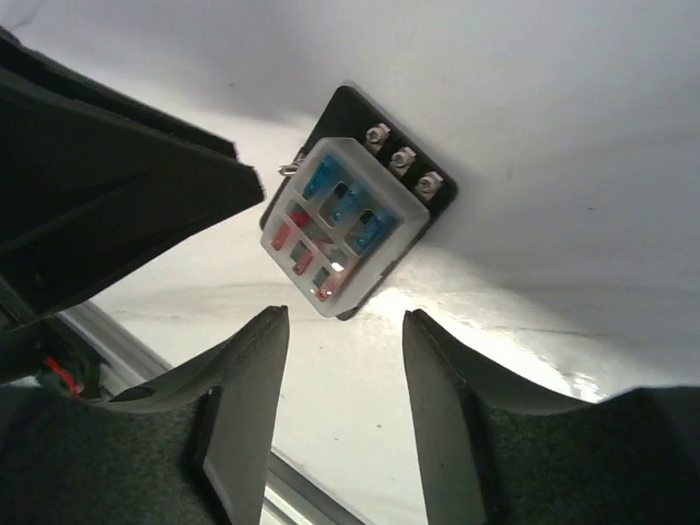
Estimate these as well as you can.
What's the camera's distance to the surface at x=39, y=303, in inches? A rough figure will do. Digits only.
Answer: 5
What's the camera's distance to the surface at x=550, y=71, in inches? A rough figure will do. Digits only.
Answer: 6
What's the camera's distance to the surface at x=305, y=401, in inches? A rough figure will do. Digits only.
Answer: 9
